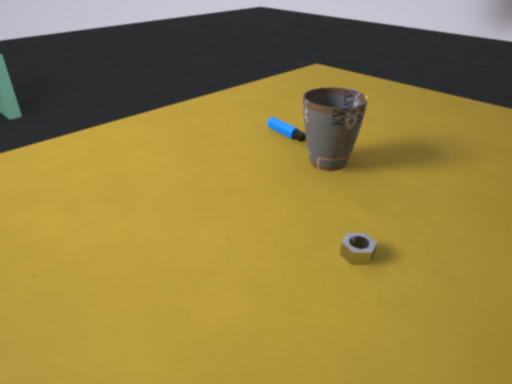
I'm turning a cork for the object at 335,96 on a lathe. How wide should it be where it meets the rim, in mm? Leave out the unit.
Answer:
50
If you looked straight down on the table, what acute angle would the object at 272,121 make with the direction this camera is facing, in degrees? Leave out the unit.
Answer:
37
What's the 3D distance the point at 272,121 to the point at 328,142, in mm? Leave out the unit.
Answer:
105
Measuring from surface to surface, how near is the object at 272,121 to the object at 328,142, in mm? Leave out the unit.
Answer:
25
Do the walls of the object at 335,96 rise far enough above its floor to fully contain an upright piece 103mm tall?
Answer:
No.
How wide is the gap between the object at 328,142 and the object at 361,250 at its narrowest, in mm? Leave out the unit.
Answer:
96
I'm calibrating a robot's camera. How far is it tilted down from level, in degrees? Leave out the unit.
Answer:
32
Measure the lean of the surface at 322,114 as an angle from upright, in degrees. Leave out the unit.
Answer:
4
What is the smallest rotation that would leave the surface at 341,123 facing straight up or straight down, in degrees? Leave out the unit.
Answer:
83
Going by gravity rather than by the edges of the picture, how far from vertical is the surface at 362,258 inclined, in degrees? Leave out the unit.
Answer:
0
